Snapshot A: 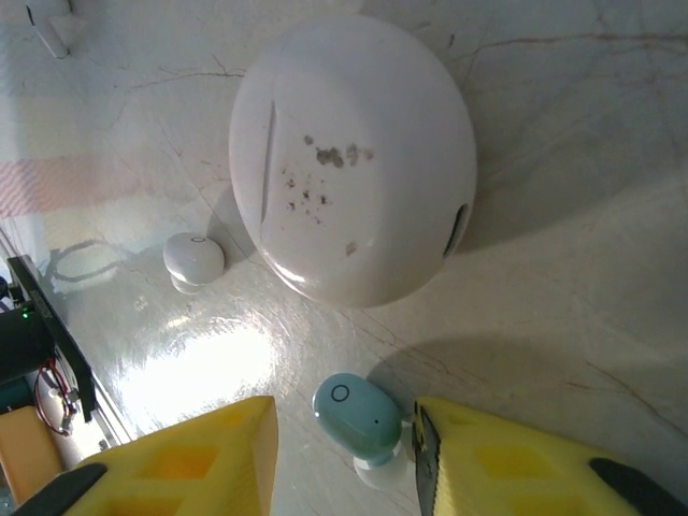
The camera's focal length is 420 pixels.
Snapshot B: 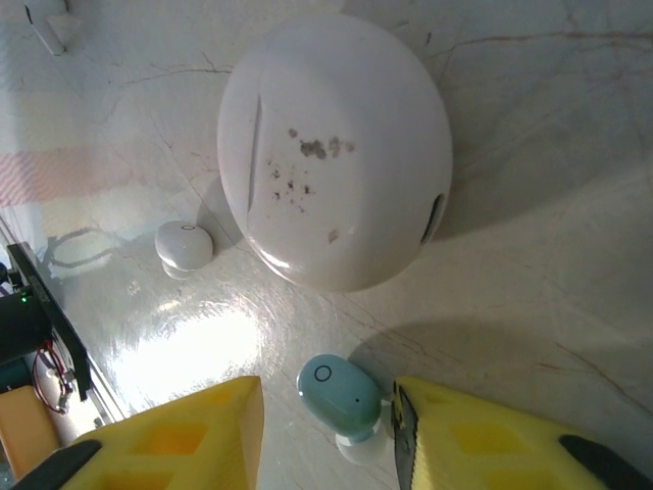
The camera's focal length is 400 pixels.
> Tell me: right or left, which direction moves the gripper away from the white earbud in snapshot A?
right
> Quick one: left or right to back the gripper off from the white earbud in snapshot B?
right
